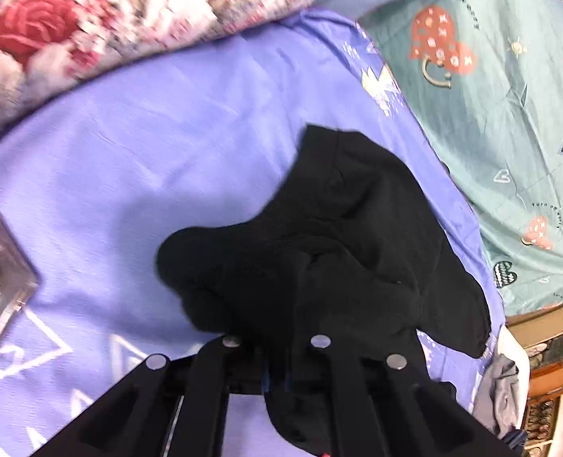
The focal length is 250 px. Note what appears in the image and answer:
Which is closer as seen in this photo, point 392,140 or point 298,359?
point 298,359

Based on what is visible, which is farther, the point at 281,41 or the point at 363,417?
the point at 281,41

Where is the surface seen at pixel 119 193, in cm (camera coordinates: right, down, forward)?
(-11.4, -2.5, 14.6)

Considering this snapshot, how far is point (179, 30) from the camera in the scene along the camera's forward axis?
0.165 metres

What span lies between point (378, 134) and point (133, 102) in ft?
1.101

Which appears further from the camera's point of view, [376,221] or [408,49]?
[408,49]

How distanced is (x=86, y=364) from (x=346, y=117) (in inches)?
15.23

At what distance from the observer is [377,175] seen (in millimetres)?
265

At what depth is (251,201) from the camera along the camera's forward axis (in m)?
0.210

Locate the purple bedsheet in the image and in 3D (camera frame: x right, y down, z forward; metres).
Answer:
(146,148), at (-0.105, -0.063, 0.165)

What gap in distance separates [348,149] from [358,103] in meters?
0.142

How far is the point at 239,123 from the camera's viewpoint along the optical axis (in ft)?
0.732

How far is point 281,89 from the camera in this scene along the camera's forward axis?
10.62 inches

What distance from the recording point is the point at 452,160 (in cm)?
46.2

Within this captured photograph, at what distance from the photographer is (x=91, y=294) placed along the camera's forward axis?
0.119 metres

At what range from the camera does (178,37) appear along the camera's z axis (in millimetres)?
176

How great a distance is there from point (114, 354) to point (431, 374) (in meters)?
0.439

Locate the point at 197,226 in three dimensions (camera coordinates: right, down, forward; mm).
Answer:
(-61, -2, 172)
